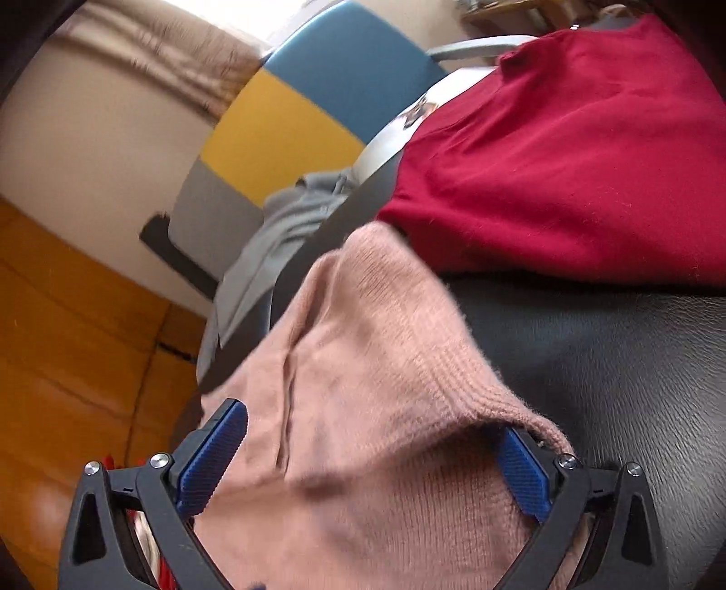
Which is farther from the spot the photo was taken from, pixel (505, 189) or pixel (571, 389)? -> pixel (505, 189)
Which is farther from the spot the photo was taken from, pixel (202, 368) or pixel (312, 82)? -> pixel (202, 368)
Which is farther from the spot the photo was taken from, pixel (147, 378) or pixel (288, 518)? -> pixel (147, 378)
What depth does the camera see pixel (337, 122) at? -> 27.0 in
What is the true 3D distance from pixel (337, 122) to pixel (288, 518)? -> 35.4 in
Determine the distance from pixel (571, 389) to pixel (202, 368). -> 36.9 in
